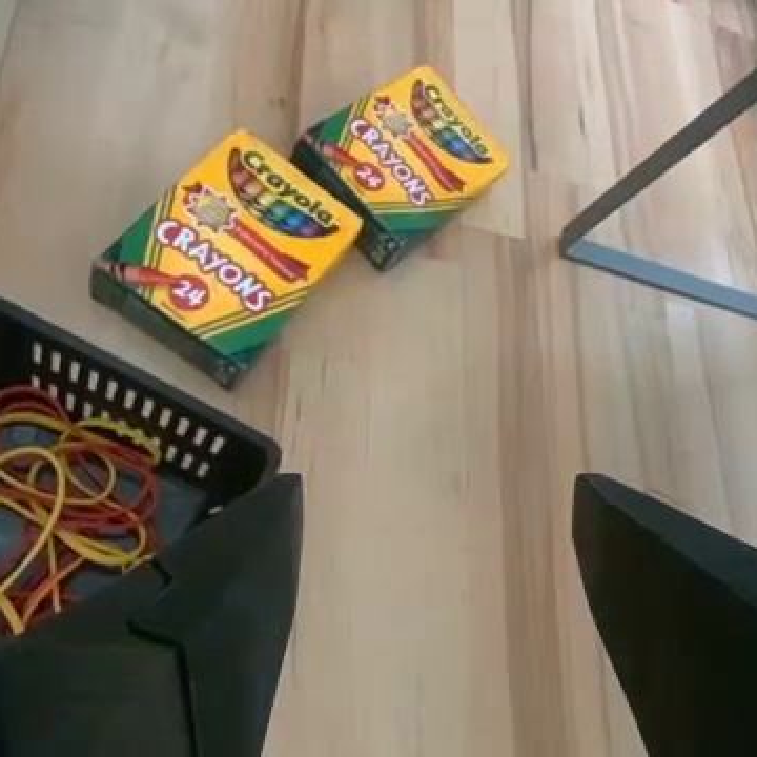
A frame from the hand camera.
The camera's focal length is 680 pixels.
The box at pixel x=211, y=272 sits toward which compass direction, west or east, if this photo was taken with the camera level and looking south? east
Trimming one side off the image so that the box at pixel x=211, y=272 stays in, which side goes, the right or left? right
